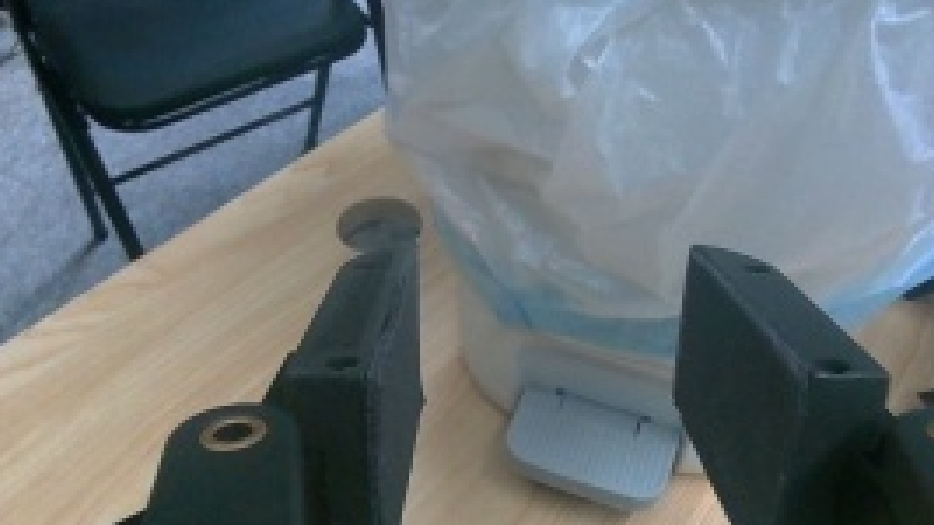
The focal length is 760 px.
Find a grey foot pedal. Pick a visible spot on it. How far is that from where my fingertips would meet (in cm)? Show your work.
Where the fingertips would meet: at (547, 335), depth ≈ 11.4 cm
Grey foot pedal: at (589, 449), depth ≈ 31.0 cm
Ahead = object depth - fingertip depth = 31.0 - 11.4 = 19.6 cm
Right of the fingertips ≈ 3.4 cm
Down from the fingertips ≈ 6.0 cm
Straight-line distance = √(ahead² + right² + down²) = √(19.6² + 3.4² + 6.0²) = 20.8 cm
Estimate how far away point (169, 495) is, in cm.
6.4
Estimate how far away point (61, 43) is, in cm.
90.4
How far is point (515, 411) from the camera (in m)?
0.323
